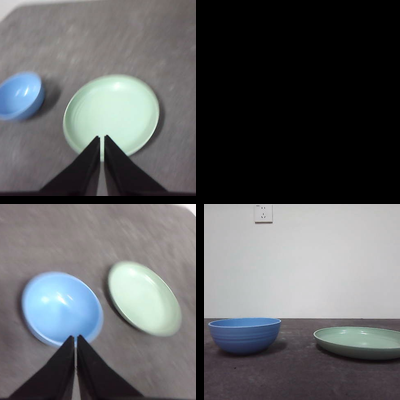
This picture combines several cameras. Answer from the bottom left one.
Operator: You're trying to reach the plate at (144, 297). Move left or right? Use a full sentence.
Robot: Aligning the TCP with the plate at (144, 297) requires a shift to the right.
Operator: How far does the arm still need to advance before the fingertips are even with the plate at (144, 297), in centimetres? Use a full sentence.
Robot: Along the gripper's pointing direction, the plate at (144, 297) lies ahead of the fingertips by 37.1 centimetres.
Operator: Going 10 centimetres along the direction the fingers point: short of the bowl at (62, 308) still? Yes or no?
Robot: Yes
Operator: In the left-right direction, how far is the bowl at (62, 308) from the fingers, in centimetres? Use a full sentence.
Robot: The side-to-side move that centers the gripper on the bowl at (62, 308) is 2.6 centimetres left.
